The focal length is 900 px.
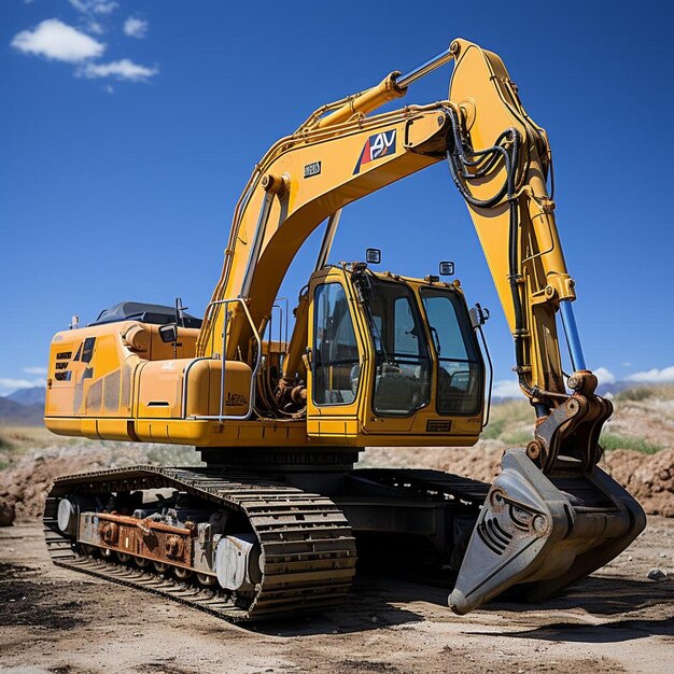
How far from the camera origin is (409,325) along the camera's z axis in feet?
30.2

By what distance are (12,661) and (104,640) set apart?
0.88m

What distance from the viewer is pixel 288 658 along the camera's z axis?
22.6 ft

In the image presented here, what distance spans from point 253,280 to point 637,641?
5371mm

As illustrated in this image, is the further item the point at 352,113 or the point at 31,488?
the point at 31,488

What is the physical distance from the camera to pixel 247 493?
8672 mm

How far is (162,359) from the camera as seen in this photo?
1109cm

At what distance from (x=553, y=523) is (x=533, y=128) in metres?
3.35

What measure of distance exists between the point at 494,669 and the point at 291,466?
12.9ft

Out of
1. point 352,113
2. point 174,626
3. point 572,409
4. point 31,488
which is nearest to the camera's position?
point 572,409

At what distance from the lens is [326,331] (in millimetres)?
9047

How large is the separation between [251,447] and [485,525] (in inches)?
147

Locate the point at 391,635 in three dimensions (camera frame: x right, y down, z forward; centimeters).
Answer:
(46, 254, 764)

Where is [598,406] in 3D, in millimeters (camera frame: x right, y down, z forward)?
(1959, 521, 6738)

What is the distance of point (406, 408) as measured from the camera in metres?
8.77

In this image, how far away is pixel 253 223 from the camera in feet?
33.4

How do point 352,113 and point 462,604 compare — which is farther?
point 352,113

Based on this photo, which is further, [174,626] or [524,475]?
[174,626]

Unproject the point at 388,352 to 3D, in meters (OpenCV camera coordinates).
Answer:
(0.50, 0.15, 8.81)

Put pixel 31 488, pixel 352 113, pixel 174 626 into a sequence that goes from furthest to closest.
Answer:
pixel 31 488, pixel 352 113, pixel 174 626

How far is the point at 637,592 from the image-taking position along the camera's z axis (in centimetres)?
972

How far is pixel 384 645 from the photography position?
23.9ft

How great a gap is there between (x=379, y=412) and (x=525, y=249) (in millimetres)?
2171
